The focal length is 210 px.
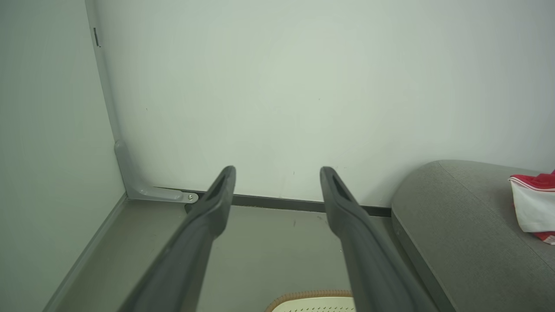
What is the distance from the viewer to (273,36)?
1.568ft

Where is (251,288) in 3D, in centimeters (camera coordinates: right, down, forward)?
(-6.9, 32.1, 54.5)

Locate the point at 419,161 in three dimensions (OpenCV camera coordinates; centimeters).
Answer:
(47.8, -1.6, 69.9)

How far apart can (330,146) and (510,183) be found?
47.7 cm

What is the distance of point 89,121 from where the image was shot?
1.475 feet

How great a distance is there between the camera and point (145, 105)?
1.794 feet

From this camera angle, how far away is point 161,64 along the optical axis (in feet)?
1.62

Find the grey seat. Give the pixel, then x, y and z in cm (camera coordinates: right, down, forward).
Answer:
[450,216], at (44.2, 12.9, 52.2)

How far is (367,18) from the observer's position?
1.530 feet

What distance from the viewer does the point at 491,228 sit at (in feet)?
1.45

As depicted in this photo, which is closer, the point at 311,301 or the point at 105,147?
the point at 311,301

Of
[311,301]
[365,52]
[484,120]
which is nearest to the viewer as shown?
[311,301]

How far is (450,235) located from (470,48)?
48.1 centimetres

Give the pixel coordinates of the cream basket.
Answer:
[310,303]

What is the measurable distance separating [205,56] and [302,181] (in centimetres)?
46.7

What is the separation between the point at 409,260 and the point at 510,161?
528 millimetres

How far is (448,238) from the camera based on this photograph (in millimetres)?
516

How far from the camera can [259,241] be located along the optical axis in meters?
0.67
